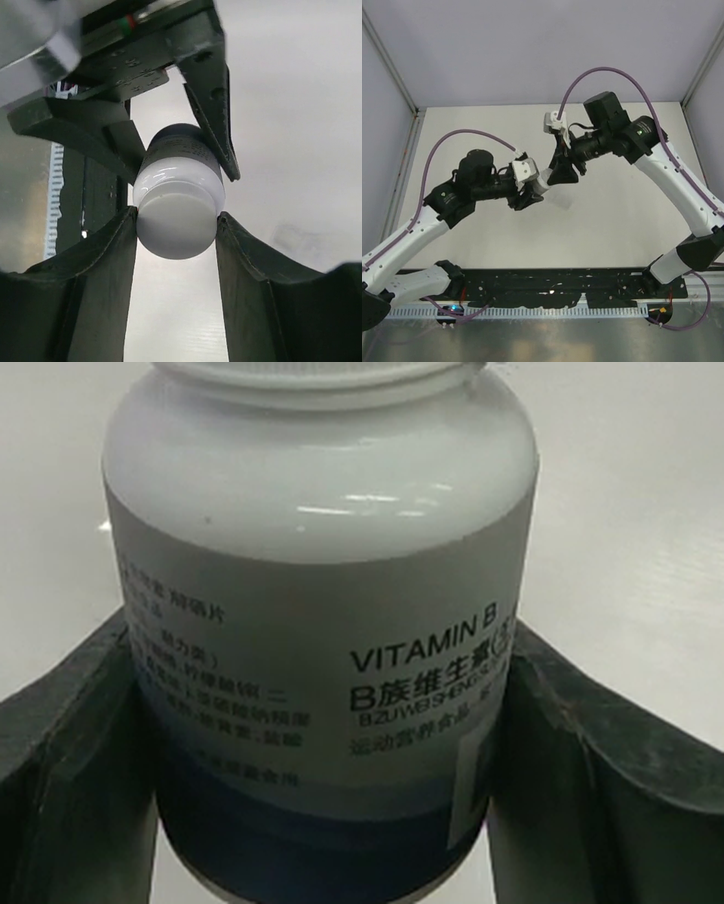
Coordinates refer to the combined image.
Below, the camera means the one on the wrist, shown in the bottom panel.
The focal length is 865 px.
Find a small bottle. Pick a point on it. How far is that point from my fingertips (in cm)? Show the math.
Where the fingertips would meet: at (322, 626), depth ≈ 14.9 cm
Small bottle: at (319, 582), depth ≈ 8.2 cm
Ahead = object depth - fingertip depth = 8.2 - 14.9 = -6.7 cm
Right of the fingertips ≈ 0.1 cm
Down from the fingertips ≈ -1.2 cm
Distance = √(ahead² + right² + down²) = √((-6.7)² + 0.1² + (-1.2)²) = 6.8 cm
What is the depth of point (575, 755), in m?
0.08
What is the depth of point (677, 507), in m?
0.40
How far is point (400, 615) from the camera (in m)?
0.09
